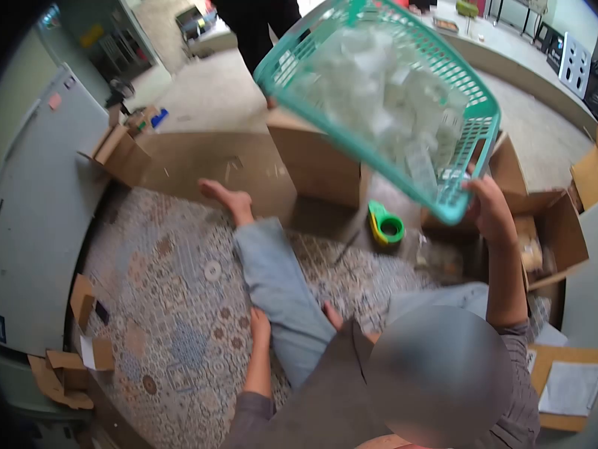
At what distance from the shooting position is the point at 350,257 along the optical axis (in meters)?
0.689

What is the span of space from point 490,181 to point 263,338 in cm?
53.8

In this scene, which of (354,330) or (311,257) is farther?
(311,257)

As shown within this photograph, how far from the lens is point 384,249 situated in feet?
2.210

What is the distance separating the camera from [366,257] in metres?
0.681

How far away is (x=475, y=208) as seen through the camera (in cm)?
26.3

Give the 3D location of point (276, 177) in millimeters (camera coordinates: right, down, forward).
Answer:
(-89, -180, 876)

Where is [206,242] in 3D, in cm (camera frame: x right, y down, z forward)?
(-35.4, 6.7, 82.9)

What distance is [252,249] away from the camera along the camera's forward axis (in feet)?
2.184

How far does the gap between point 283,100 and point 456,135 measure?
27.0 cm

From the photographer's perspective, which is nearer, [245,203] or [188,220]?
[245,203]

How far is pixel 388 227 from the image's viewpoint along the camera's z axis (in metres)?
0.696

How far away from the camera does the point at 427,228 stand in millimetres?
648

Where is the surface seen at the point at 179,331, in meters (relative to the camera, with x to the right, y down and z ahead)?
(-0.457, 0.393, 0.711)

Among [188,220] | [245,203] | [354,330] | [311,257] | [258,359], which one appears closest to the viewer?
[258,359]

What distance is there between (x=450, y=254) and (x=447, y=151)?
0.414 metres

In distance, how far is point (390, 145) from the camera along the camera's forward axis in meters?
0.309

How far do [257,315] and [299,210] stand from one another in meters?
0.391

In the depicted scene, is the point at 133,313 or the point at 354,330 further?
the point at 133,313

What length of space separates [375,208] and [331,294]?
290 millimetres

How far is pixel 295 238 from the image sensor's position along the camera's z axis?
75.1 cm

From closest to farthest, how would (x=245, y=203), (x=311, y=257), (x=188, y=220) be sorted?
(x=311, y=257) → (x=245, y=203) → (x=188, y=220)

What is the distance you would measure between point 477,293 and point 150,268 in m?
1.200
